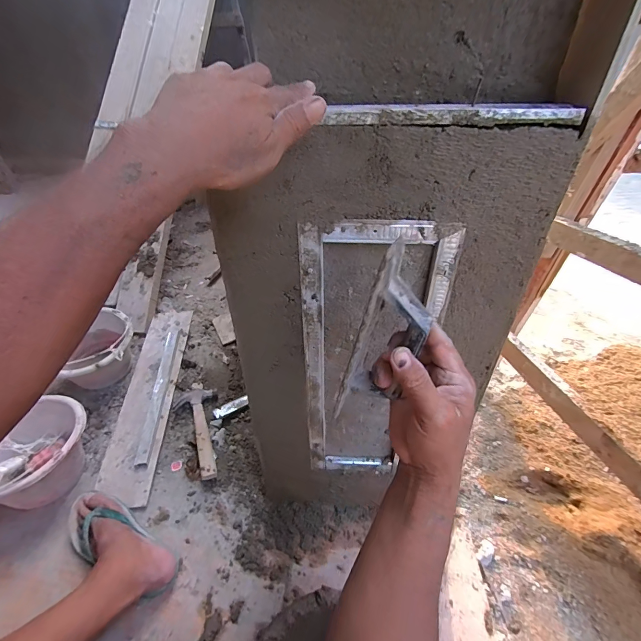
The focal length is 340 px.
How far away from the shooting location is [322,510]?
0.788 meters

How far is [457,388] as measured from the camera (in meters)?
0.316

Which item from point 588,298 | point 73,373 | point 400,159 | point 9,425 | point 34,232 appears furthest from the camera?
point 588,298

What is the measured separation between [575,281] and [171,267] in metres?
2.156

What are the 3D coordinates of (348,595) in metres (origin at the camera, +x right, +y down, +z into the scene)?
(0.027, 0.268, 0.334)

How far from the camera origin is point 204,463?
2.737 ft

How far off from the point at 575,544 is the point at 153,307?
1.332m

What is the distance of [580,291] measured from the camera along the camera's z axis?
189.1 cm

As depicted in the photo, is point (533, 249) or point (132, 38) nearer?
point (533, 249)

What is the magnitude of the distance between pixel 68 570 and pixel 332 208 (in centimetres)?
87.0

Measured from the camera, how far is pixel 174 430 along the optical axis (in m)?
0.922

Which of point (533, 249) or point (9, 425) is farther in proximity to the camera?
point (533, 249)

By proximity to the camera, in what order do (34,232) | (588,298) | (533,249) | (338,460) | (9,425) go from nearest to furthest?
(34,232), (9,425), (533,249), (338,460), (588,298)

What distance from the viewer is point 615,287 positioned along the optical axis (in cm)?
180.9

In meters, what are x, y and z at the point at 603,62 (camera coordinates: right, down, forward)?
(0.270, -0.246, 0.326)

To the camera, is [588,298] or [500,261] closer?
[500,261]

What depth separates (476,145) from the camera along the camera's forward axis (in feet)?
1.181

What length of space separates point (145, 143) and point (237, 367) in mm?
882

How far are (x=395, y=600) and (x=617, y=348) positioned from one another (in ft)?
4.097

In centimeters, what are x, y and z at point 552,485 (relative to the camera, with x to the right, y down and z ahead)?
(58.7, 41.6, 86.4)

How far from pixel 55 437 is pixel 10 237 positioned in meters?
0.906

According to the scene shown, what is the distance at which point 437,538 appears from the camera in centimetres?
31.2

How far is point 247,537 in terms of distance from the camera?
74.6 centimetres
